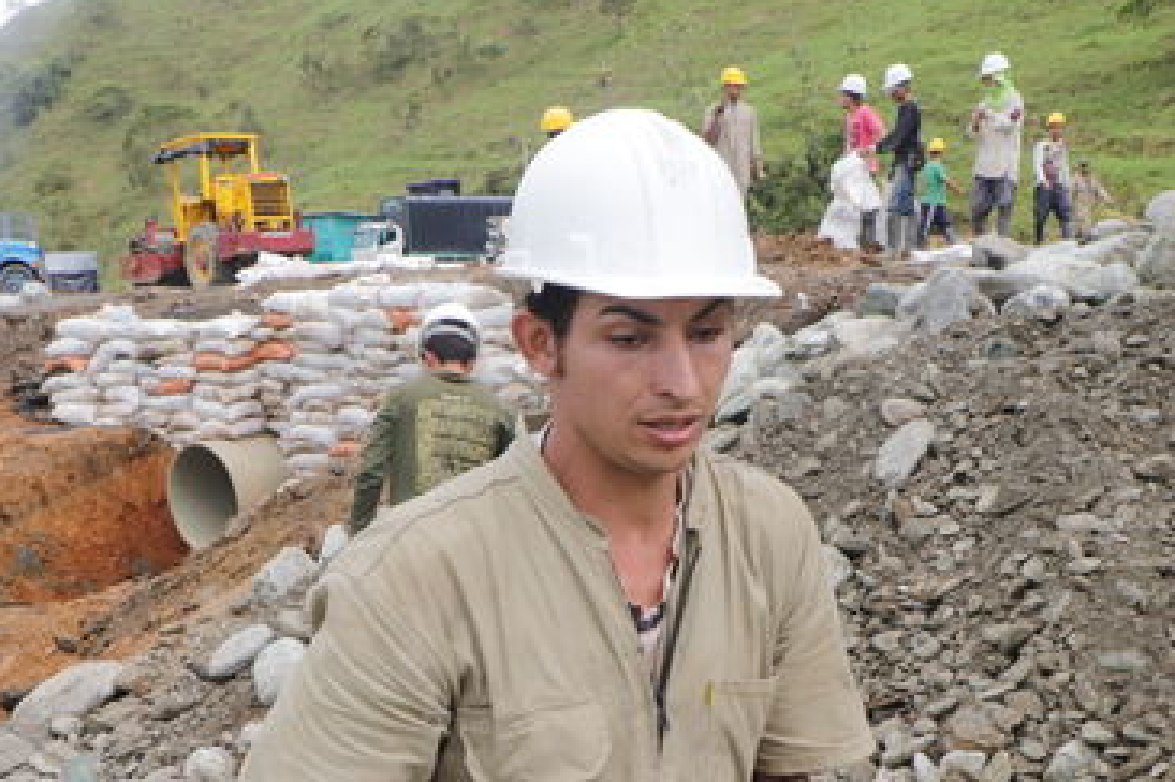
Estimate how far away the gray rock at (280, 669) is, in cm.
614.8
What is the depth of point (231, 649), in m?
6.535
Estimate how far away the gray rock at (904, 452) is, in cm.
551.2
